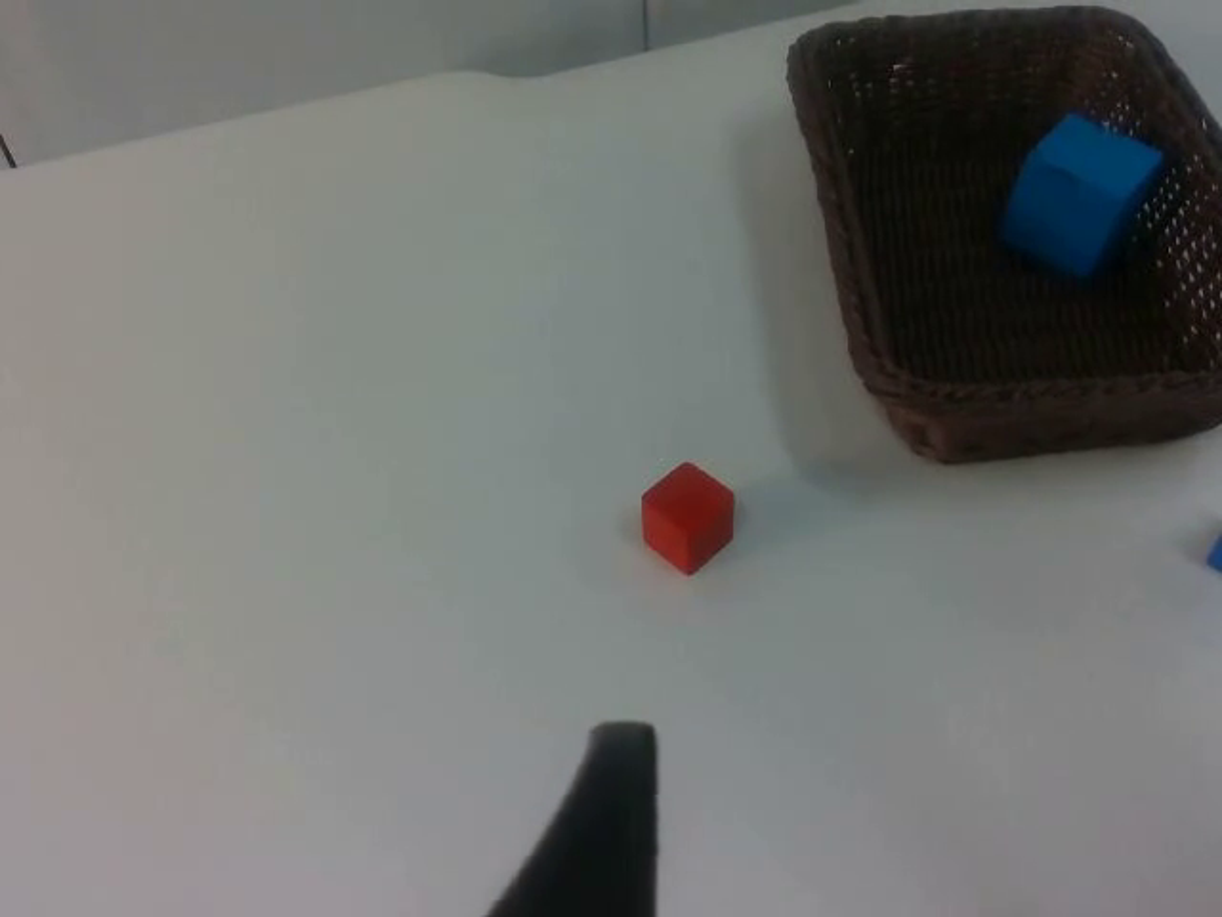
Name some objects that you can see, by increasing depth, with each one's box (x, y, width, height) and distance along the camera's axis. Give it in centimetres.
- red cube: [642, 462, 93, 113], 47.0 cm
- blue cube: [1002, 115, 161, 164], 54.9 cm
- brown woven basket: [789, 8, 433, 454], 66.0 cm

